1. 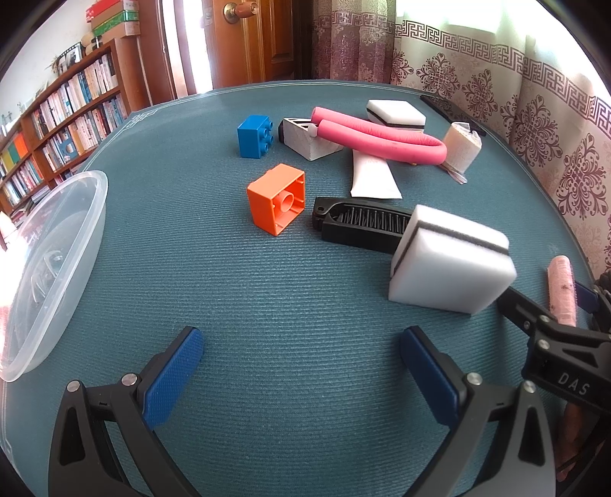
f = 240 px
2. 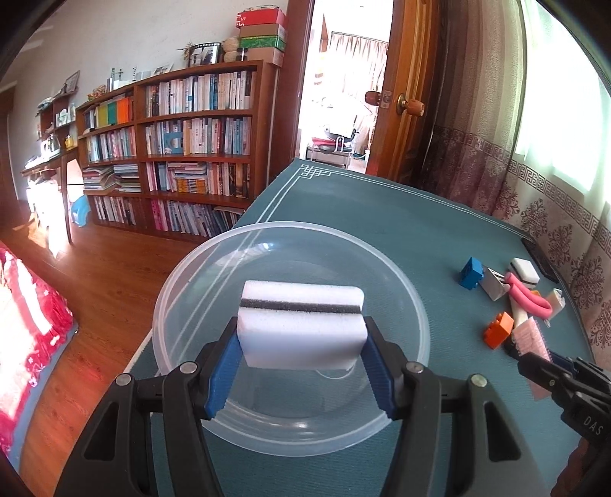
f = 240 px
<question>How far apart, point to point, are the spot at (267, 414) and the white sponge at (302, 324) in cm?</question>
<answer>~9.1 cm</answer>
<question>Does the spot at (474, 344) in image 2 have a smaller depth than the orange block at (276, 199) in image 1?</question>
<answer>no</answer>
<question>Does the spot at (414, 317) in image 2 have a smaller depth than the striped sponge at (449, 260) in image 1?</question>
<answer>no</answer>
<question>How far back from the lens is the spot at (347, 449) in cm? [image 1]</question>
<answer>~7.8 cm</answer>
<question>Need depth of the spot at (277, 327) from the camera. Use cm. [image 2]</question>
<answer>~9.6 cm</answer>
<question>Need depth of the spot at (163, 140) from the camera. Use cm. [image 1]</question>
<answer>~24.3 cm</answer>
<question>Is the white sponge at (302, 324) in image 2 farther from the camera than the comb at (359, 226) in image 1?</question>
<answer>no</answer>
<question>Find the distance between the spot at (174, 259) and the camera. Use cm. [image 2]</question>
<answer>~128.0 cm</answer>
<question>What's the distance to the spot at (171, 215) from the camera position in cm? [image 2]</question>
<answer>~137.7 cm</answer>
